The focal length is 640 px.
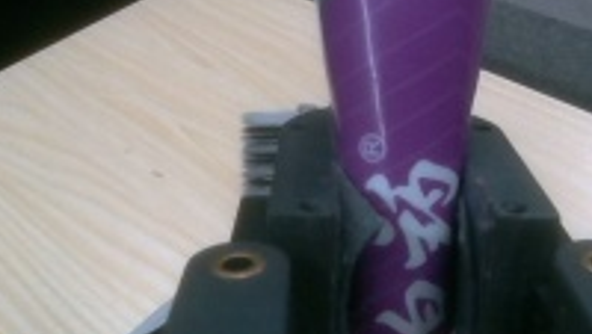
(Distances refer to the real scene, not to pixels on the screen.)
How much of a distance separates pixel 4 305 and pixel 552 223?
0.32 m

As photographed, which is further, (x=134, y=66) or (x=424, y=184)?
(x=134, y=66)

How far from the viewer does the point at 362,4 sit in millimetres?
81

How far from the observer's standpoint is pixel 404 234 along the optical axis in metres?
0.08

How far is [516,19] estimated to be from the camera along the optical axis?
5.155 feet

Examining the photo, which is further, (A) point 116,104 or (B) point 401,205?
(A) point 116,104

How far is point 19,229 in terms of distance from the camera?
0.37m

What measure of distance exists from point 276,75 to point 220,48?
0.06m

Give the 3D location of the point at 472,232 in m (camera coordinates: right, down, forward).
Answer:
(0.022, 0.008, 0.079)

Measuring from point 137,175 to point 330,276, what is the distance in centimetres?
33.6

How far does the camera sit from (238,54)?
479mm

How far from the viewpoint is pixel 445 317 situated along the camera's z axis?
0.274 feet

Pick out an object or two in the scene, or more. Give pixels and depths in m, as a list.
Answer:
- tube (407, 104): 0.082 m

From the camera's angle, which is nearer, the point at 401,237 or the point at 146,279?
the point at 401,237

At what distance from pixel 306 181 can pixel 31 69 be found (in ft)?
1.51

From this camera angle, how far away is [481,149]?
91 millimetres

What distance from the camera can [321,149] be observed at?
0.09 meters

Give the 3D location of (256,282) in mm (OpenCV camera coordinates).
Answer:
(-4, 12, 69)
